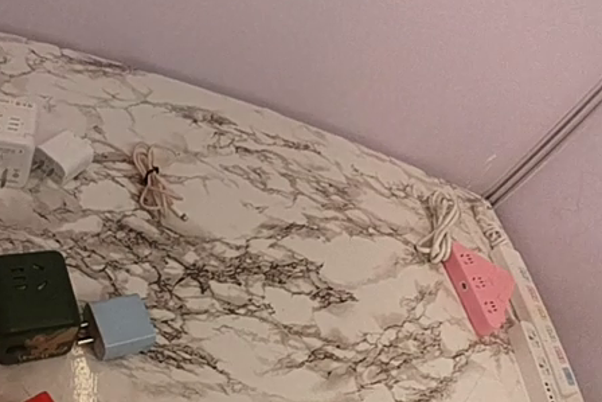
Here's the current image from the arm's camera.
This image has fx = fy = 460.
Which lies at a shorter distance from the camera: the light blue charger at column 122, row 327 or the small white charger at column 63, row 153? Reply in plain English.
Answer:
It's the light blue charger.
I'm curious how wide the light blue charger at column 122, row 327 is. Reply in plain English.
Answer:
Best guess: 4.6 cm.
Can you tell me which is farther away, the dark green cube at column 28, row 305 or the white cube at column 0, row 139? Reply in plain English.
Answer:
The white cube is deeper.
